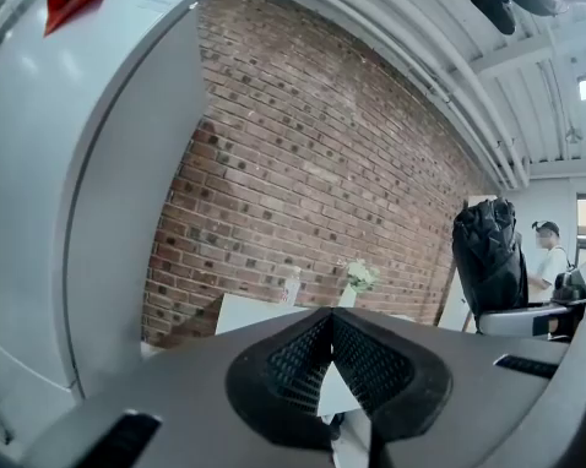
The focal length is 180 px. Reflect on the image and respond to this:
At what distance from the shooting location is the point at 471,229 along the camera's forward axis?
0.148m

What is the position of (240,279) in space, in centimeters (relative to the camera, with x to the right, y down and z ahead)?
(-23.9, 21.0, 84.7)

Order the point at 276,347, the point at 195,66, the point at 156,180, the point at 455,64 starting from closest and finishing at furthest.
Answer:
the point at 276,347, the point at 195,66, the point at 156,180, the point at 455,64

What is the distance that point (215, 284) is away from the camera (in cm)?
81.8

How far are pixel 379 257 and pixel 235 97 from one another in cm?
116.9

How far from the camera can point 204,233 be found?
781mm

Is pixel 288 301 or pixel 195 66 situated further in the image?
pixel 288 301

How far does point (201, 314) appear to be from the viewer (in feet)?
2.671

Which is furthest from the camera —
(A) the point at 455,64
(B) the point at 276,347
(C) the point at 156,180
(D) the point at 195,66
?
(A) the point at 455,64

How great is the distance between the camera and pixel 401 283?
1.138 m

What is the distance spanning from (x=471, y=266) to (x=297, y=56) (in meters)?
1.197

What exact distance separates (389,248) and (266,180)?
32.95 inches

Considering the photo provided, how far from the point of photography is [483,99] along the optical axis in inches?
28.25

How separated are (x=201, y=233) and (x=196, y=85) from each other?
0.559 m

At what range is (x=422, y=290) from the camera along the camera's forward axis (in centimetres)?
122.4

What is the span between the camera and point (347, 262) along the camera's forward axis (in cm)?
99.3

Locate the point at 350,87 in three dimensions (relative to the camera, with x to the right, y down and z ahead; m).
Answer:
(0.308, -0.870, 0.868)

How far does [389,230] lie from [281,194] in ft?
2.309

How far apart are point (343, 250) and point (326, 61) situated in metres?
1.113

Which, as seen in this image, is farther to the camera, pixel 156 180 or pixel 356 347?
pixel 156 180

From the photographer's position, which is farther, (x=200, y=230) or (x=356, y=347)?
(x=200, y=230)

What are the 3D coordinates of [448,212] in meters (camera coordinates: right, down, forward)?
(1.310, -0.163, 1.236)

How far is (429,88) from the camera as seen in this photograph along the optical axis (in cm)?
99.8
